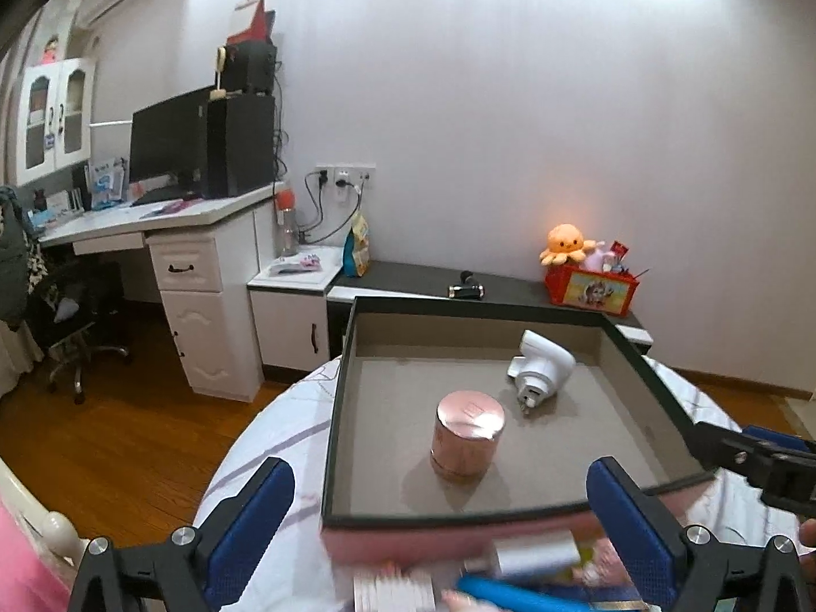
The breadth of the shiny copper canister is about 4 cm.
The camera sees the shiny copper canister at a depth of 22 cm.
Along its longest axis, the shiny copper canister measures 7 cm.
